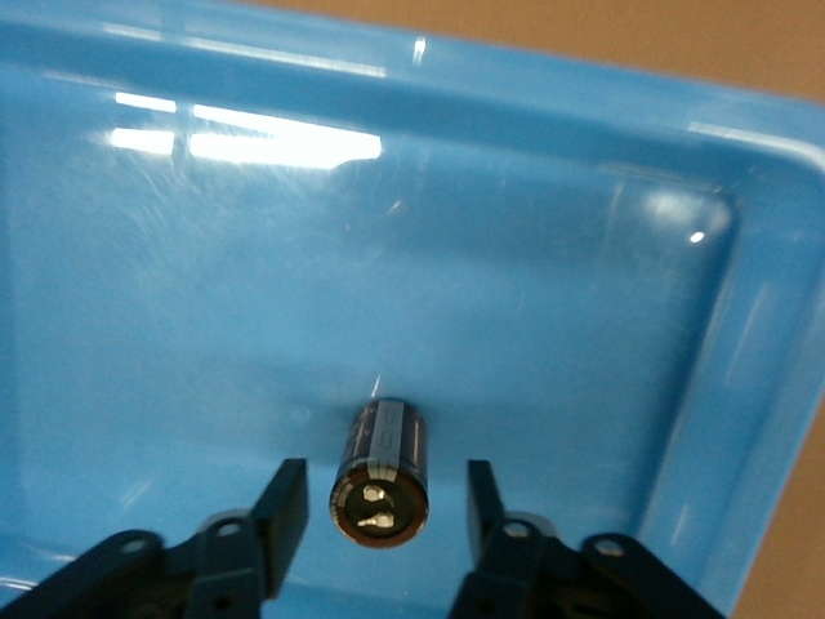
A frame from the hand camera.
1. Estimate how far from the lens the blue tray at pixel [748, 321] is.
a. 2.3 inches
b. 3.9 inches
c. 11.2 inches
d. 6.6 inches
d
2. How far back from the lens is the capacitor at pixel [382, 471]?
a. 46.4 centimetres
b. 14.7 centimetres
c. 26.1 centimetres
b
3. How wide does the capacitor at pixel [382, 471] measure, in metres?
0.027 metres
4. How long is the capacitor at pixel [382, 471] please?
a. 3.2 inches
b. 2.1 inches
b
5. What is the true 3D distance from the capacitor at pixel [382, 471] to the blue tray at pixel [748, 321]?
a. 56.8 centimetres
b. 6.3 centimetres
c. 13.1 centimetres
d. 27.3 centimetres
c
